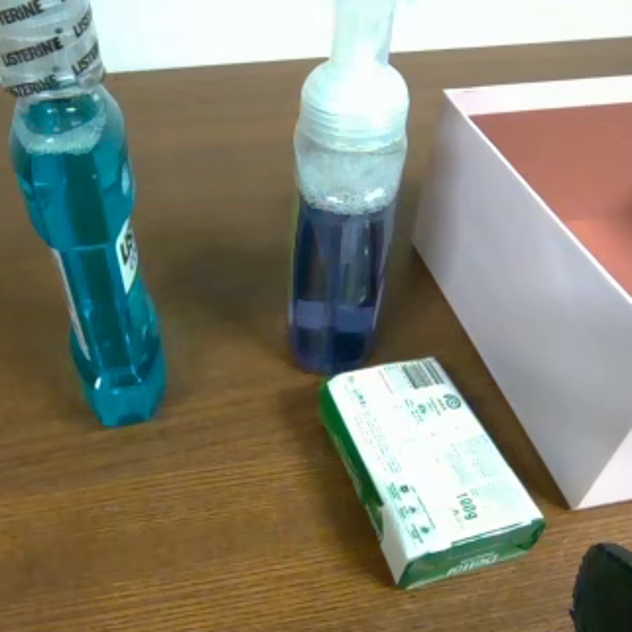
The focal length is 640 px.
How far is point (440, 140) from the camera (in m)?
0.342
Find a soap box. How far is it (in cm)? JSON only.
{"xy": [457, 518], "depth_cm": 22.7}
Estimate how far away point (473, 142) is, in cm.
30.8
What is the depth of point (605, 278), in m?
0.226
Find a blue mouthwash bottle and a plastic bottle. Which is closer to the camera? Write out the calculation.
Blue mouthwash bottle: at (67, 136), depth ≈ 19.4 cm
Plastic bottle: at (351, 121), depth ≈ 23.3 cm
Comparison: 19.4 < 23.3
Closer to the camera: blue mouthwash bottle
